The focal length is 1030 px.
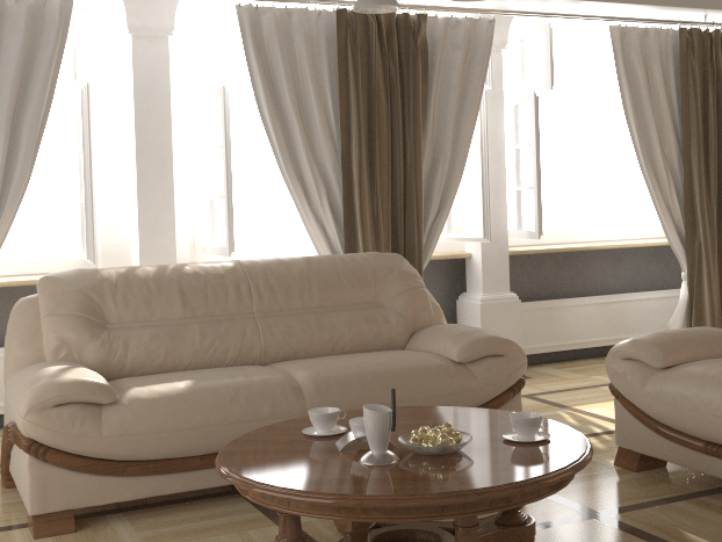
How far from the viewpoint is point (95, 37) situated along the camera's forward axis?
18.9 ft

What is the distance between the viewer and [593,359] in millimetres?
7152

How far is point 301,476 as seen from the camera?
292 centimetres

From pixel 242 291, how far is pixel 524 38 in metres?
2.99

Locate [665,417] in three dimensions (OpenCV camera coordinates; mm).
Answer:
(1189, 570, 4016)

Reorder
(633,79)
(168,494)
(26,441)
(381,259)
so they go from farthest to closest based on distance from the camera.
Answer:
(633,79), (381,259), (168,494), (26,441)

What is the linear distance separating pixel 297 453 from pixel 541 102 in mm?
4514

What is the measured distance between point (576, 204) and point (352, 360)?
134 inches

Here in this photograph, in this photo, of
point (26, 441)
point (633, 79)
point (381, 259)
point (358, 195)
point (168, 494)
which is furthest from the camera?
point (633, 79)

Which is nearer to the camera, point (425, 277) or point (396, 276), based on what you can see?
point (396, 276)

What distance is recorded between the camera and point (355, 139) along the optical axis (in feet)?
18.1

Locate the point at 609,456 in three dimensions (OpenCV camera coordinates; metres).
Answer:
(1.09, 0.81, 4.53)

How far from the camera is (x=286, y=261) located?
487 cm

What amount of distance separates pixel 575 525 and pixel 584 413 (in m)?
1.84

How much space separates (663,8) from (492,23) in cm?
120

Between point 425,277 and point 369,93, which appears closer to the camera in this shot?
point 369,93

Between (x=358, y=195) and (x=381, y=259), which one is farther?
(x=358, y=195)

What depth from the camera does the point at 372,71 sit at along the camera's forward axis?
558cm

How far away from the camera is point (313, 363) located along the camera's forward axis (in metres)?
4.35

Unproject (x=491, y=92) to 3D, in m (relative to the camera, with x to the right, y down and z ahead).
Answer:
(0.82, -1.12, 6.39)

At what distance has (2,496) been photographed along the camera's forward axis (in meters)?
4.31

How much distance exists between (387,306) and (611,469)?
1264 mm

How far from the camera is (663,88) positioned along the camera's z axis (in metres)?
6.47
